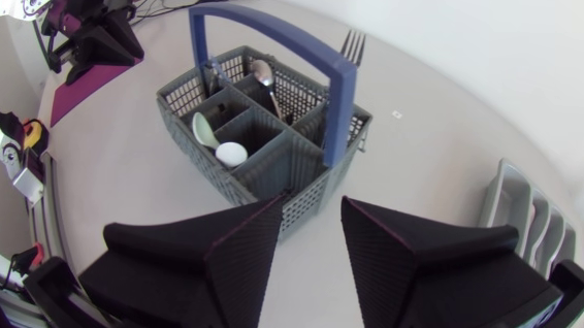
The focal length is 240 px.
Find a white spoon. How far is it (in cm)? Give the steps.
Position in the image: (231, 153)
Edges: (221, 143), (241, 163)
Size in the image = √((241 - 221)² + (163 - 143)²) = 28 px
True size ≈ 2.4 cm
Distance = focal length × true size / size in the image = 240 × 2.4 / 28 = 20.6 cm
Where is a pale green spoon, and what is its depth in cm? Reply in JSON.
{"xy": [203, 130], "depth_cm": 20.1}
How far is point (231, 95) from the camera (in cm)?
26.2
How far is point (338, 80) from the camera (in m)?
0.140
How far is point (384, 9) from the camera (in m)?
0.581
